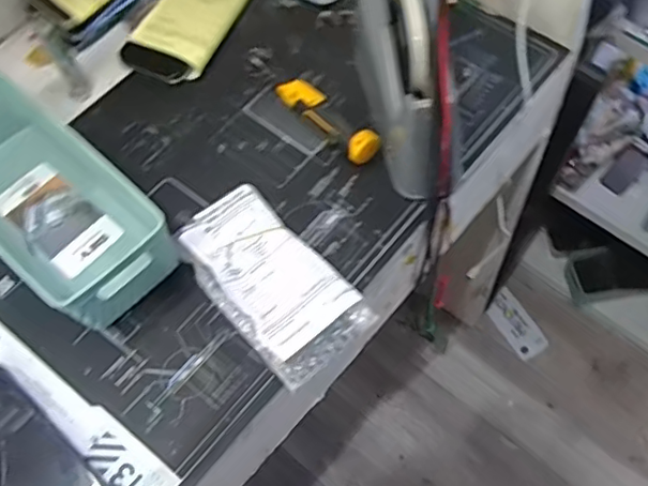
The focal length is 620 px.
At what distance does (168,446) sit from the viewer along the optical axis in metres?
0.477

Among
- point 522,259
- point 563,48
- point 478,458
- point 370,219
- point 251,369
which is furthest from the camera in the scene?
point 522,259

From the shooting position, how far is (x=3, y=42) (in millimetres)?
697

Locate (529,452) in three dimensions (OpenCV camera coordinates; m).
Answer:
(0.390, 0.396, 1.120)

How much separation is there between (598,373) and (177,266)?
991mm

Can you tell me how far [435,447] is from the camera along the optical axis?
1.167 metres

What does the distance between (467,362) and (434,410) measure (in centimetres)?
12.5

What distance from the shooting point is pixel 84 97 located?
0.643 m

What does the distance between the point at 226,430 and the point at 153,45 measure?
382 millimetres

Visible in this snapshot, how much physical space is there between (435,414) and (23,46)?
906mm

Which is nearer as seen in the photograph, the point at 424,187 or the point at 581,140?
the point at 424,187

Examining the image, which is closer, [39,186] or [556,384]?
[39,186]

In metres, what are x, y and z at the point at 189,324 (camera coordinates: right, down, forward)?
(-0.111, 0.069, 0.522)

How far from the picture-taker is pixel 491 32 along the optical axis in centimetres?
64.7

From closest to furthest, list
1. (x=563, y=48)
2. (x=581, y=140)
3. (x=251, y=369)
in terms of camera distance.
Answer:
(x=251, y=369) → (x=563, y=48) → (x=581, y=140)

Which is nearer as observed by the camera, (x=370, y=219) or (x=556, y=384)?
(x=370, y=219)

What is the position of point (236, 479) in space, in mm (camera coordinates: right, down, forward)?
(-77, 209, 540)

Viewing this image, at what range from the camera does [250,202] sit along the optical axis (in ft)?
1.808

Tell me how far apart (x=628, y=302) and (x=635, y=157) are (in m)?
0.338

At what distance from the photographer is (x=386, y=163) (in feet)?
1.875

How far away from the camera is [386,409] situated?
120.9 cm

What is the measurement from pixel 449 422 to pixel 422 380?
0.097 m

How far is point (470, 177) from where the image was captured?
0.588m
